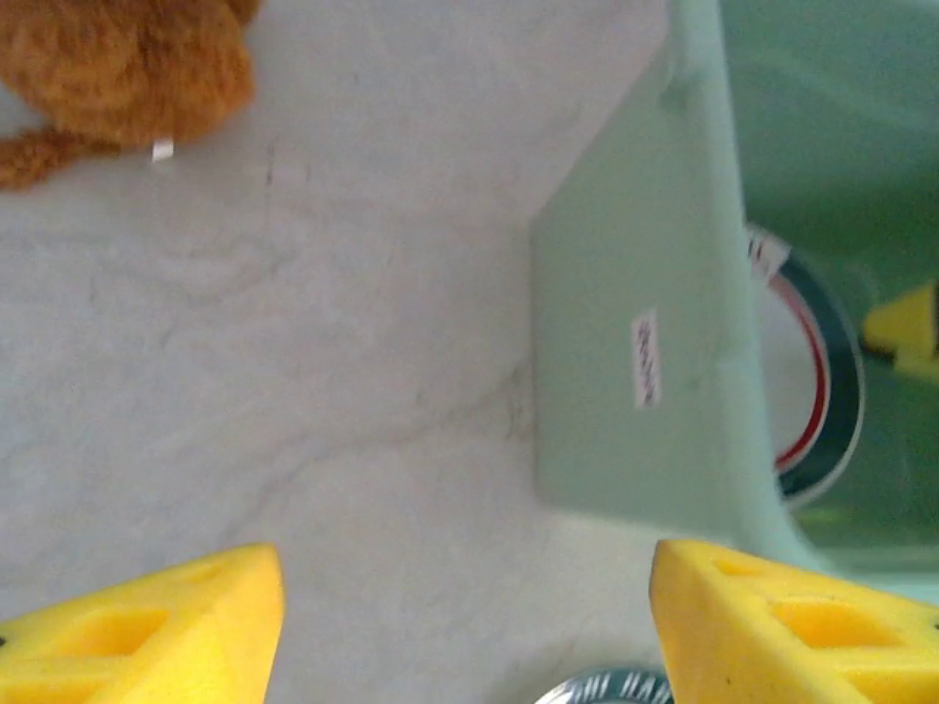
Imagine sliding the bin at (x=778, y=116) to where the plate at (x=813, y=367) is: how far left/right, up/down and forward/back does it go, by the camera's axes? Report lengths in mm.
right by 57, down by 137, forward by 62

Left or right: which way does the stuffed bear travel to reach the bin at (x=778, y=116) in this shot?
right

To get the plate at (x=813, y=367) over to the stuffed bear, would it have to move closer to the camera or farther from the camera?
closer

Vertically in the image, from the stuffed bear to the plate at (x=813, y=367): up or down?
down

